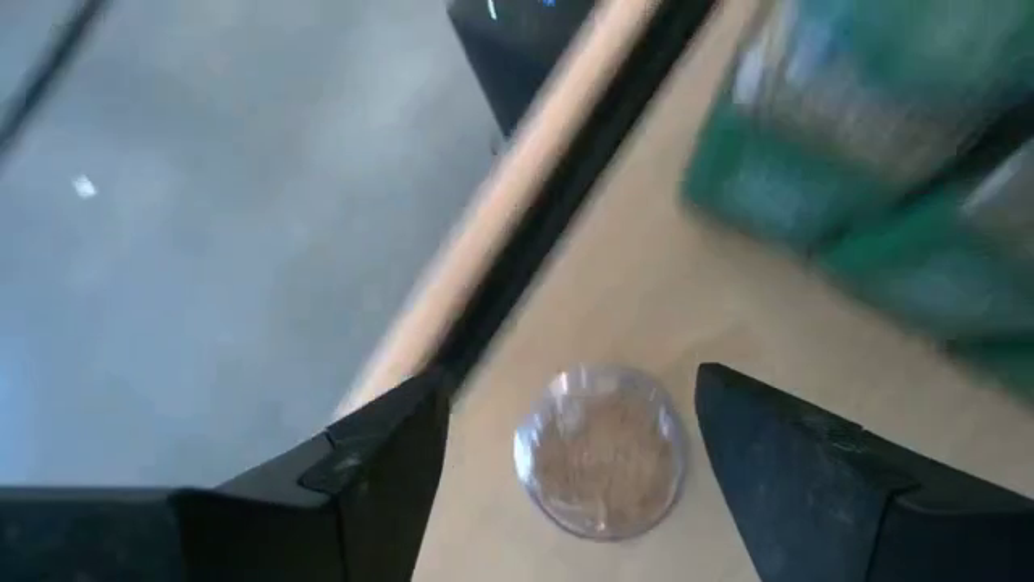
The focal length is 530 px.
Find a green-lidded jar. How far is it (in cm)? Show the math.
Pixel: (781, 188)
Edge pixels: (698, 142), (847, 223)
Size in pixels = √((847 - 698)² + (223 - 142)²) = 170 px
Real size ≈ 4.4 cm
Distance = focal length × real size / size in pixels = 530 × 4.4 / 170 = 13.7 cm
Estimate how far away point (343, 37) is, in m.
0.958
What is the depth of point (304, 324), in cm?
88.3
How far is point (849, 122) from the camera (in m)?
0.097
